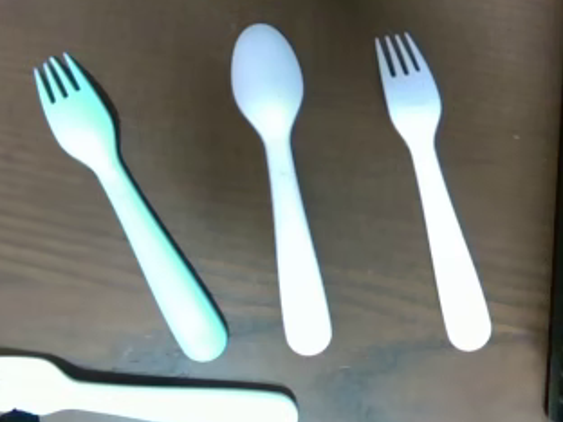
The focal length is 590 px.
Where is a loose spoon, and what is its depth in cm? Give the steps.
Pixel: (280, 183)
Endpoints: (260, 23), (298, 354)
Size in the image = √((298 - 260)² + (354 - 23)²) = 333 px
Physical size ≈ 16.1 cm
Distance = focal length · physical size / size in the image = 590 · 16.1 / 333 = 28.5 cm
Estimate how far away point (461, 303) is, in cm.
28.9
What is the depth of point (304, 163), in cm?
28.4
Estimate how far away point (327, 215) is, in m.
0.285
